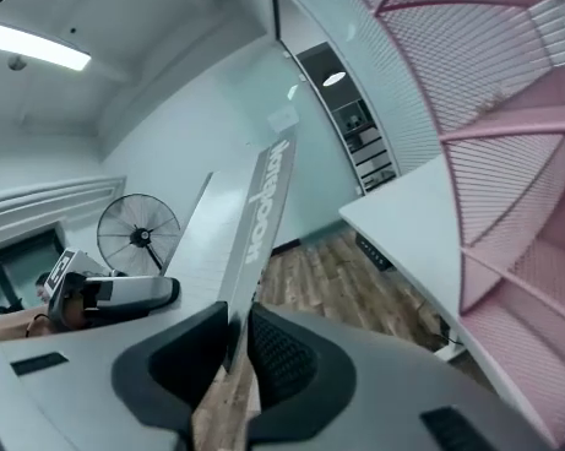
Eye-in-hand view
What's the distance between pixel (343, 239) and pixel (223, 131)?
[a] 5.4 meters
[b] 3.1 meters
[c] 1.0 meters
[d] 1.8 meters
d
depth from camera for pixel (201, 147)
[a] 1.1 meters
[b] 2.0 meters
b
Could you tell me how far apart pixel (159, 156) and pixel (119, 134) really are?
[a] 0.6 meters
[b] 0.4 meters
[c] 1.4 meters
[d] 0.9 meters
d
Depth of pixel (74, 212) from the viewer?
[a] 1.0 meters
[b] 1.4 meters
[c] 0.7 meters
b
